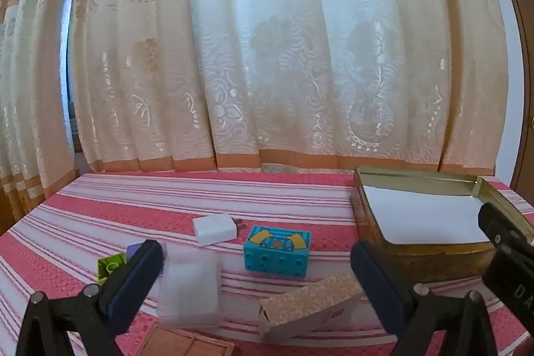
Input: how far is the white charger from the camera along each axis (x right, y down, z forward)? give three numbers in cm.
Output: (-4.7, 6.0, 25.5)
